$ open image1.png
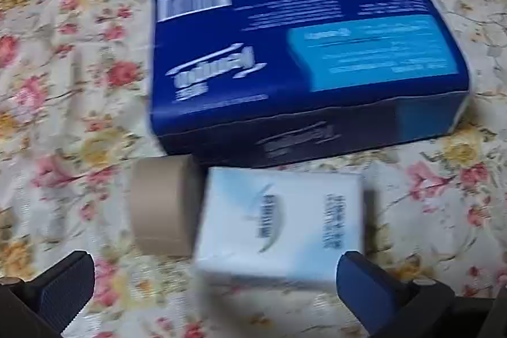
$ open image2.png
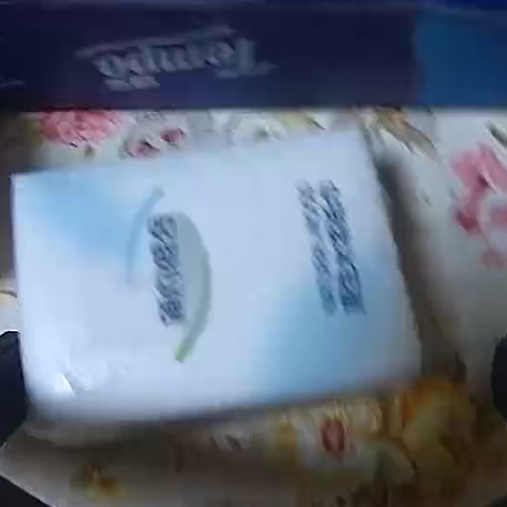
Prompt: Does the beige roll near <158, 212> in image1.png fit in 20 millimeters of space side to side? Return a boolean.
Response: false

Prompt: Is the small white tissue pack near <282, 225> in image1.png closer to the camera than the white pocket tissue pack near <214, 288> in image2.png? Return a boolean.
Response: false

